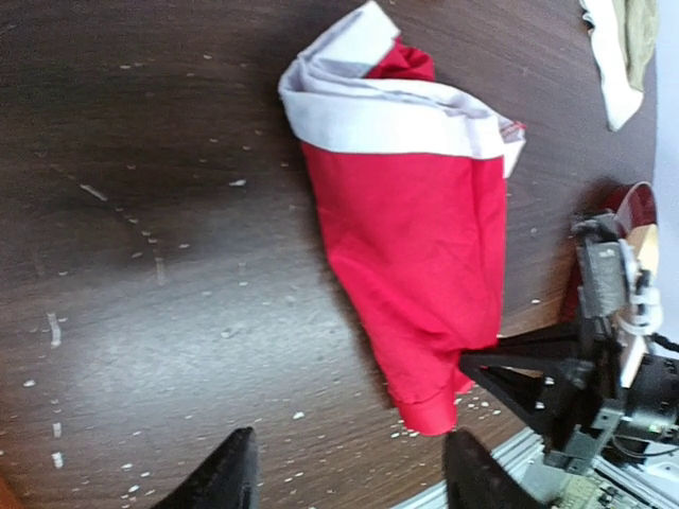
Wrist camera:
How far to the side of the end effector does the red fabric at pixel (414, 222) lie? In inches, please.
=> Right 1.0 inches.
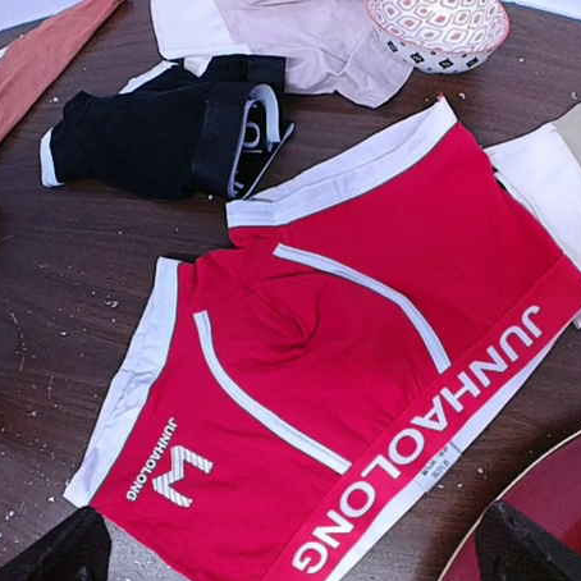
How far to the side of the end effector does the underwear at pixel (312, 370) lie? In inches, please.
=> Right 0.6 inches.
